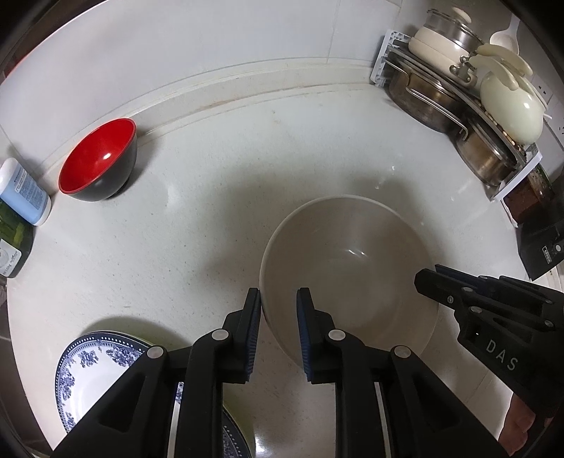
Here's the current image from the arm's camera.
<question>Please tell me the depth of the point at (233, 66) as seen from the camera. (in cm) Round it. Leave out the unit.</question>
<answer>26</answer>
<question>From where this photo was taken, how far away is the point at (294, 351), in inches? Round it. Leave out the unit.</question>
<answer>4</answer>
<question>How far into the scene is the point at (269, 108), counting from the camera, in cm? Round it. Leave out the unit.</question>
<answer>30</answer>
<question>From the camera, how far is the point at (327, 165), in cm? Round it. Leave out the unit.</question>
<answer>25</answer>
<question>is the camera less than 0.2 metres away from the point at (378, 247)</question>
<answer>Yes.</answer>
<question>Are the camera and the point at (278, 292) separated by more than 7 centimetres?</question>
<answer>Yes.</answer>
